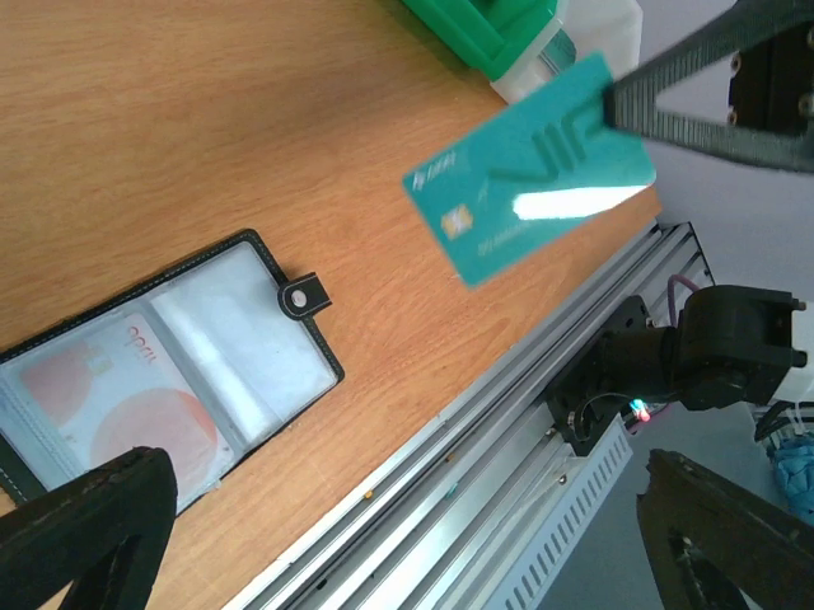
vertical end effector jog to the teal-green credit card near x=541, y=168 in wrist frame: up: 3.5 cm
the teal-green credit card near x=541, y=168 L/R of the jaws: right
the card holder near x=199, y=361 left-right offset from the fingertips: left: 10.4 cm
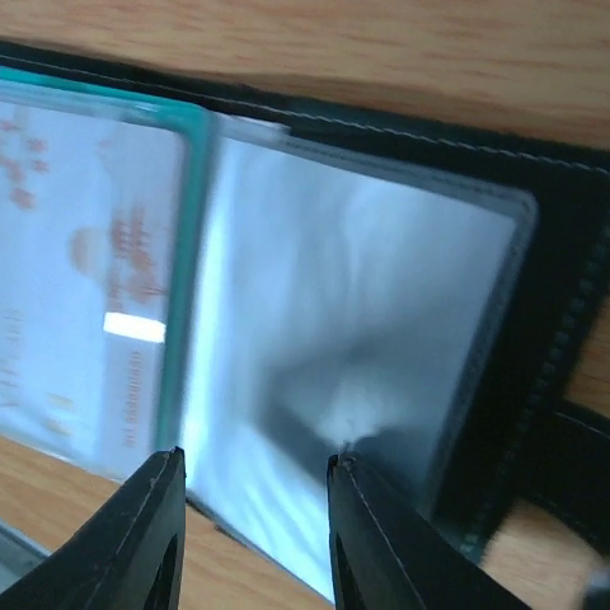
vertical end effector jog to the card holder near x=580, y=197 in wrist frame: up: 5.3 cm
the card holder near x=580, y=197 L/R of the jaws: right
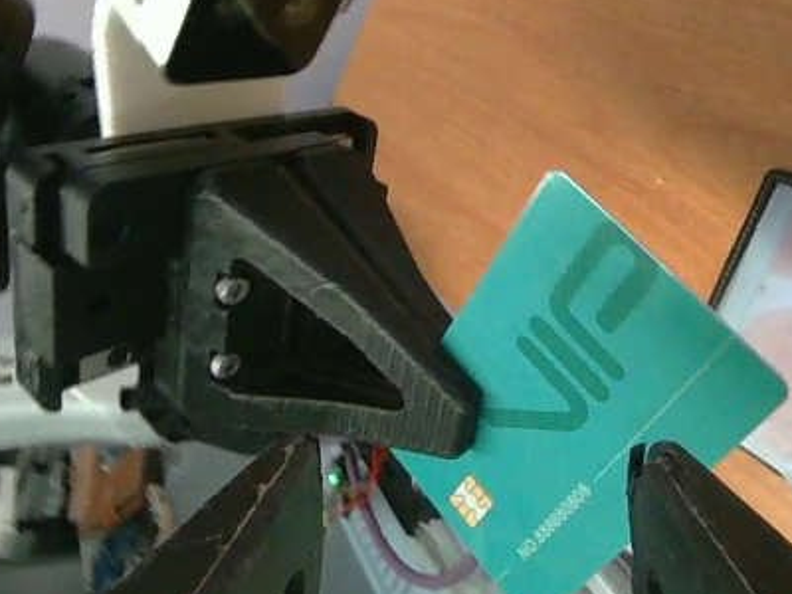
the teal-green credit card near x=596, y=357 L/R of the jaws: right
